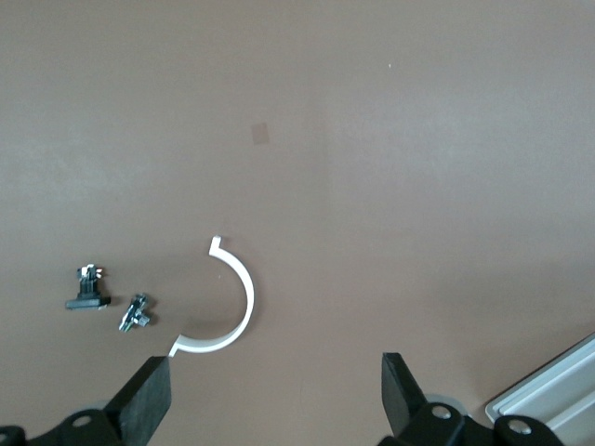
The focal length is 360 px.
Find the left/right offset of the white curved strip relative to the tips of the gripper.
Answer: 6.0 in left
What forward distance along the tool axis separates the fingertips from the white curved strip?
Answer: around 14.4 in
